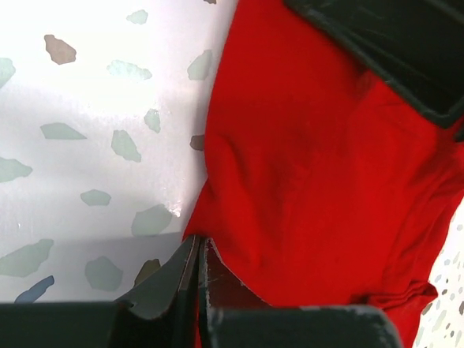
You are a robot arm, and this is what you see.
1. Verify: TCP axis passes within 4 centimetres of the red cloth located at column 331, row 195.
No.
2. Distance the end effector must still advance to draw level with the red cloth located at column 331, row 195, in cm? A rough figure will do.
4
